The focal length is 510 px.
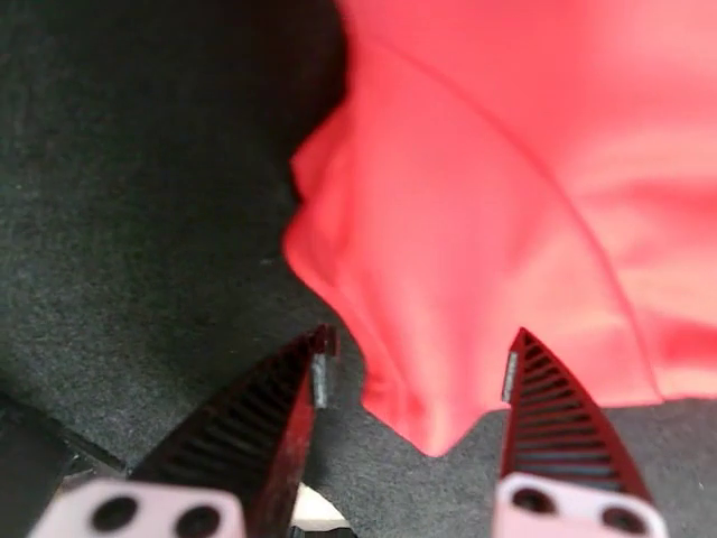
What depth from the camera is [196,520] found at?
7.2cm

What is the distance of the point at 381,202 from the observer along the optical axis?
13.9cm

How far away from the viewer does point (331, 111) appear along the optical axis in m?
0.129

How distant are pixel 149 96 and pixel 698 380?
7.11 inches

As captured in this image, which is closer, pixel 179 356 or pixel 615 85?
pixel 615 85

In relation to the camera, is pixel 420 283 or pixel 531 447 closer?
pixel 531 447

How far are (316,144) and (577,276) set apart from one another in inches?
3.22

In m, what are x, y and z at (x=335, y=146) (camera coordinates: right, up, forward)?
(-0.005, 0.030, 0.133)

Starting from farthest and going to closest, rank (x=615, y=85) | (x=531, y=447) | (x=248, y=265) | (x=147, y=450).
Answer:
(x=147, y=450) > (x=248, y=265) > (x=615, y=85) > (x=531, y=447)

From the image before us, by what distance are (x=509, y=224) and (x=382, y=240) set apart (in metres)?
0.035

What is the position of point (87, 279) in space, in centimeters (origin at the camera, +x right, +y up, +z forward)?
(-8.7, -0.6, 16.8)

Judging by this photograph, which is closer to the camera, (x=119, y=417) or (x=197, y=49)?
(x=197, y=49)

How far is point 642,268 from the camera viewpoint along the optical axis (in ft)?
0.473

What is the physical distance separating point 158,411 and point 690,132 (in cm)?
20.0

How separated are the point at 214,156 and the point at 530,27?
0.278 feet

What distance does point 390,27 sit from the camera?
11.7cm

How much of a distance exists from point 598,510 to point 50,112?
0.152 m

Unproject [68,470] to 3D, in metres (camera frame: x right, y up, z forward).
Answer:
(-0.120, -0.088, 0.216)

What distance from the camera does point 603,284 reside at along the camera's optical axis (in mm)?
147

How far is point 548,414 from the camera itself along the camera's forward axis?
3.78 inches

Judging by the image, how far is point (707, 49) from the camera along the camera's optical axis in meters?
0.112

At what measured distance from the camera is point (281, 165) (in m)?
0.139

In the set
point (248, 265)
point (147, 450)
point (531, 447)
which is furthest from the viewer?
point (147, 450)
